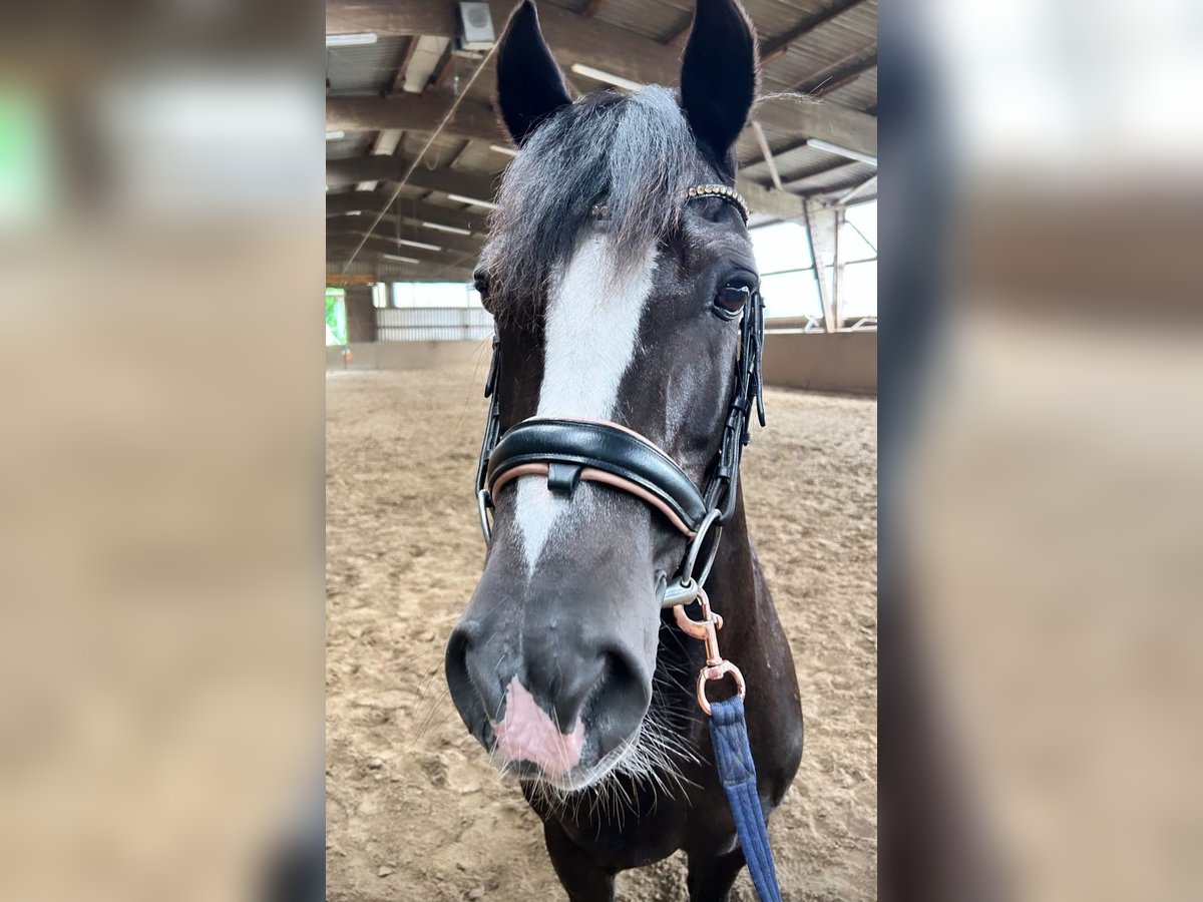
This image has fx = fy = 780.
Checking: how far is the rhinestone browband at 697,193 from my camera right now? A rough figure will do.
The camera is 82 cm from the rhinestone browband at 697,193.
